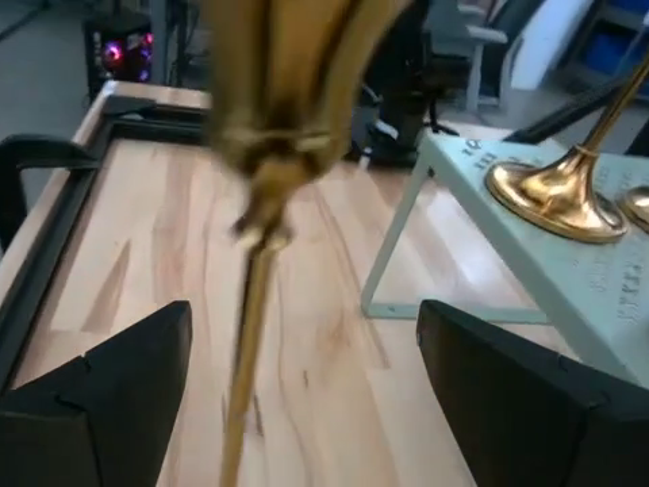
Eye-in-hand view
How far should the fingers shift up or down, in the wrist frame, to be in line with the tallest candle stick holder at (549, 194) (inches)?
0.4 inches up.
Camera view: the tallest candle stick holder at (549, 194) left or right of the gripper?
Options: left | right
right
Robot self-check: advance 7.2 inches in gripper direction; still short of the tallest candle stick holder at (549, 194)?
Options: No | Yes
No
